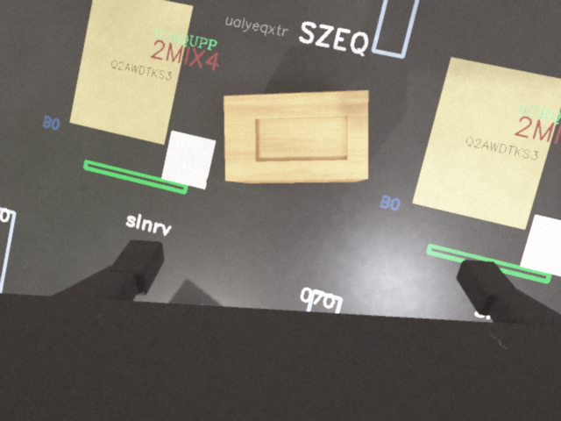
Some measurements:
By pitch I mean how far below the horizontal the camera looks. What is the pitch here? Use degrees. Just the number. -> 83
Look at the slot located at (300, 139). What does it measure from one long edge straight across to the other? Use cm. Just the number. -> 2.4
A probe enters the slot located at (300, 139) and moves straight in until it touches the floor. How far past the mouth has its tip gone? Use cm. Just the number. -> 0.4
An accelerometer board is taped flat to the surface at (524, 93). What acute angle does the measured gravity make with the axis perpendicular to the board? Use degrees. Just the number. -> 0
